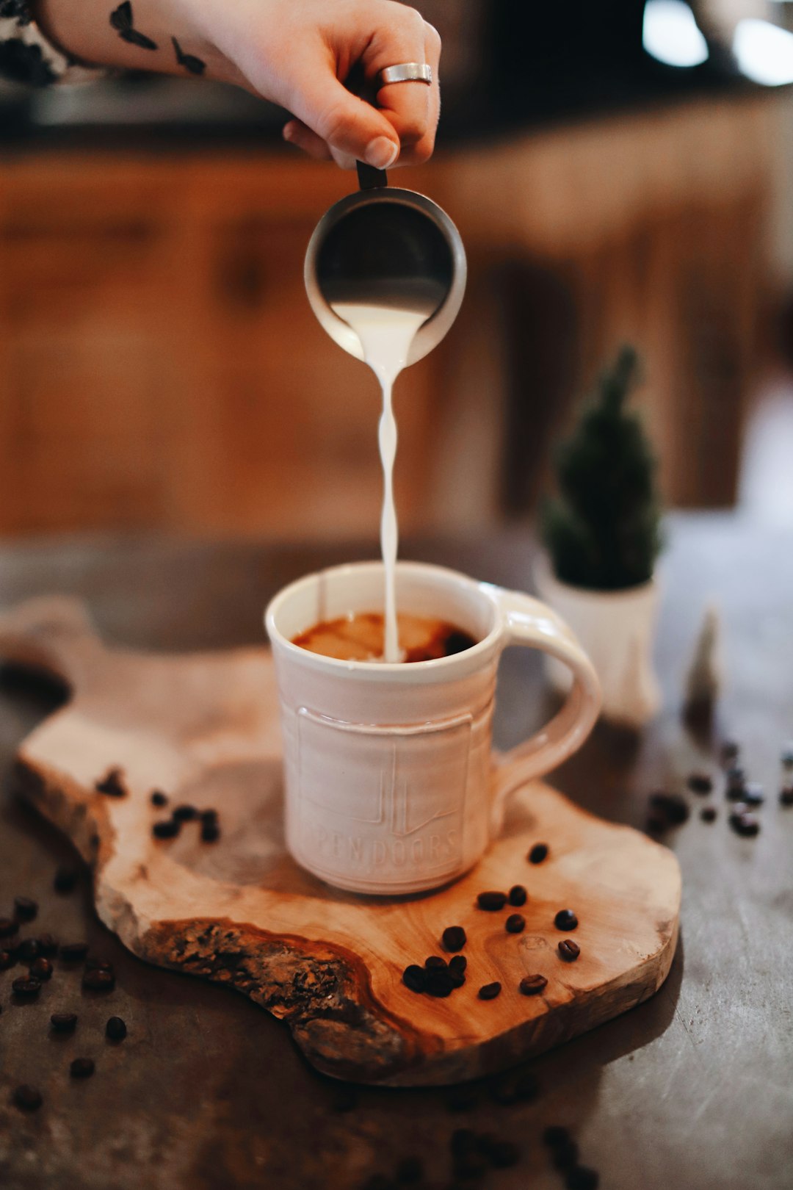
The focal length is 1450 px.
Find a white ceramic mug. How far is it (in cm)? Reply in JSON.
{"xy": [410, 729], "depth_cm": 47.4}
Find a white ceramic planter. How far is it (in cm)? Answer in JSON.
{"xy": [609, 641], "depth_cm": 63.7}
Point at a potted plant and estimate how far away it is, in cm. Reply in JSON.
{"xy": [606, 544], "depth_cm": 63.8}
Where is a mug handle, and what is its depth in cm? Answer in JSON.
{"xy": [566, 721], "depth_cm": 51.9}
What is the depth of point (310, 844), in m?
0.498
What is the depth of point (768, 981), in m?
0.475
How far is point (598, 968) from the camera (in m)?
0.463
